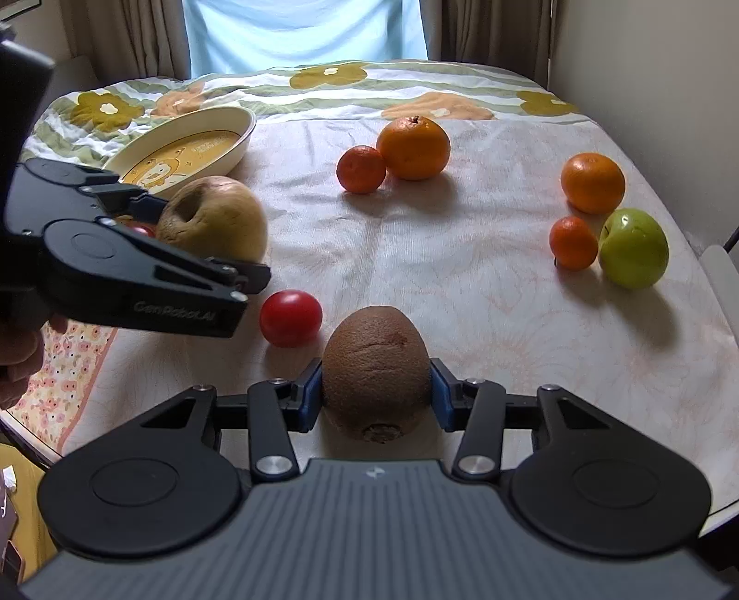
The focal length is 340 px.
Find the distance between the spot at (205, 45) and the camera. A rough figure will do.
Answer: 122cm
Check if the large orange located at (414, 146) is closer to camera than the green apple located at (634, 247). Write 1 for yes and 0 for no.
Answer: 0
What's the camera's distance to the spot at (430, 447)? A rough figure will do.
Answer: 14cm
